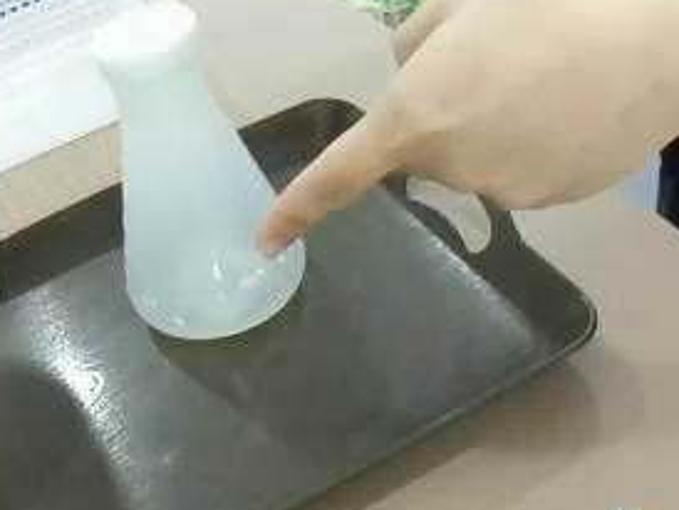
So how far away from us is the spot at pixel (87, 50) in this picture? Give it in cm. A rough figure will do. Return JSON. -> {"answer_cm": 64}
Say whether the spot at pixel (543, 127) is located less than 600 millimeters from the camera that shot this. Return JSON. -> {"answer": true}
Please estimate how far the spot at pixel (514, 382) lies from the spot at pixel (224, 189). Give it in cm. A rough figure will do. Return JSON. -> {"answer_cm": 17}
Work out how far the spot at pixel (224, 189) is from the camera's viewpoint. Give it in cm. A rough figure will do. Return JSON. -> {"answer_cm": 45}
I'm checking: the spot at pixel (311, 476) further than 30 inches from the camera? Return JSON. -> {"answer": false}
